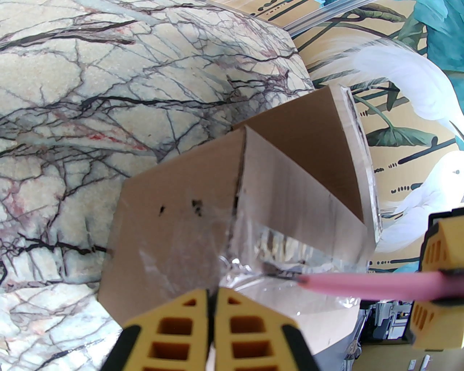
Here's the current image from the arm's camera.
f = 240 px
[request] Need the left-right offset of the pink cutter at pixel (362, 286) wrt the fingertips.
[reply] right: 0.062m
